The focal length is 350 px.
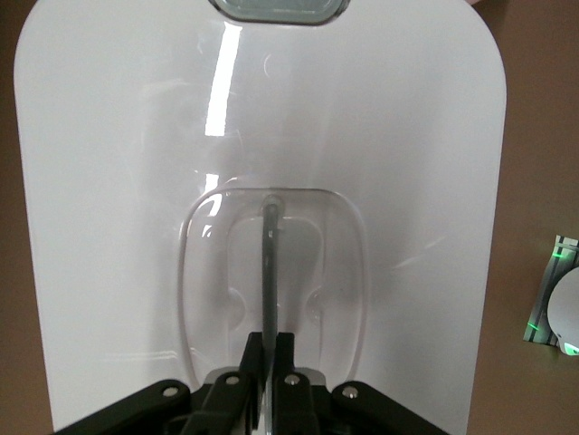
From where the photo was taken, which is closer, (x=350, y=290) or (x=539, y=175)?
(x=350, y=290)

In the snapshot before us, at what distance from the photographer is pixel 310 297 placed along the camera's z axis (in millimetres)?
204

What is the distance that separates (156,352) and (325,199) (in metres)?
0.132

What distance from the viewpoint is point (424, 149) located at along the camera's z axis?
0.206 meters

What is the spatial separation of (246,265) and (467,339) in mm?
150

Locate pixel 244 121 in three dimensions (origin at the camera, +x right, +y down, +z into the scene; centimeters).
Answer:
(-2.7, -5.6, 19.7)

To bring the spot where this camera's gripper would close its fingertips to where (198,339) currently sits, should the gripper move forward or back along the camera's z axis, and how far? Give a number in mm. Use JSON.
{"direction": "forward", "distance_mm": 38}

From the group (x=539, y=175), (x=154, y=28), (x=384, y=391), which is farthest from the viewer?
(x=539, y=175)

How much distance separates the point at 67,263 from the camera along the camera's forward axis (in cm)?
19.0

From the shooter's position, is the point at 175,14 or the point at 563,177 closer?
the point at 175,14

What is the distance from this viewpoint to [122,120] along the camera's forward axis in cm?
19.0

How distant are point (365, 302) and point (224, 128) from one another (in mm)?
131

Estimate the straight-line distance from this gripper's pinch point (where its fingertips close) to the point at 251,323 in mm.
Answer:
34

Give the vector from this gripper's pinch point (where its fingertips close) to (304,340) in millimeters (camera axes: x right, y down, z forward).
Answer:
(17, 7, 39)

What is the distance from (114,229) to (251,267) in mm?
81

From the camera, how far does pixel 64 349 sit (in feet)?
0.630

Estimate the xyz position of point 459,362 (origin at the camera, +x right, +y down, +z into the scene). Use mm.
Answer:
(108, 92, 226)

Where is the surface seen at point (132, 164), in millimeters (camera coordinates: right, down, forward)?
(-90, -32, 196)

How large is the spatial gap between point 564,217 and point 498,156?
18.89 inches

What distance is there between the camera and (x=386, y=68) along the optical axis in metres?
0.197

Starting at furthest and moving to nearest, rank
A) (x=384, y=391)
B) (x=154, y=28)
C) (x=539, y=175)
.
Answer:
(x=539, y=175) → (x=384, y=391) → (x=154, y=28)

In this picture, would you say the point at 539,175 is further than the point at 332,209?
Yes

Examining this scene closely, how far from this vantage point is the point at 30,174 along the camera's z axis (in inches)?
6.90

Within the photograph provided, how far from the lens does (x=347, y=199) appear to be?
209mm

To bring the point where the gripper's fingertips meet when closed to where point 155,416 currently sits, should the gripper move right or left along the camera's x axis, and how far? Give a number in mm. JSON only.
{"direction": "left", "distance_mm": 29}

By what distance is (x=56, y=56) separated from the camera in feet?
0.559

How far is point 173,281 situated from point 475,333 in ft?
0.629
